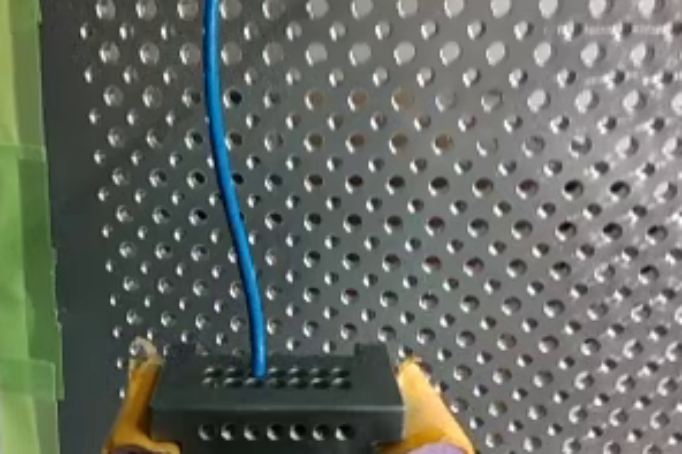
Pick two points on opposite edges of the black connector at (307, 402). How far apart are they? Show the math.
Physical size ~ 4.0 cm
Edges: (150, 406), (399, 400)
Size in pixels = sqrt((399 - 150)**2 + (406 - 400)**2) = 249 px
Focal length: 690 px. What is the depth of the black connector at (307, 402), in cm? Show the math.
Depth = focal length * physical size / size in pixels = 690 * 4.0 / 249 = 11.1 cm
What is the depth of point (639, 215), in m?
0.324
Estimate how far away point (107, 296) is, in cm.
38.7
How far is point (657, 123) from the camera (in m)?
0.309
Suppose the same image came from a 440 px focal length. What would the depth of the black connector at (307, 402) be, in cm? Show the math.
Depth = focal length * physical size / size in pixels = 440 * 4.0 / 249 = 7.1 cm
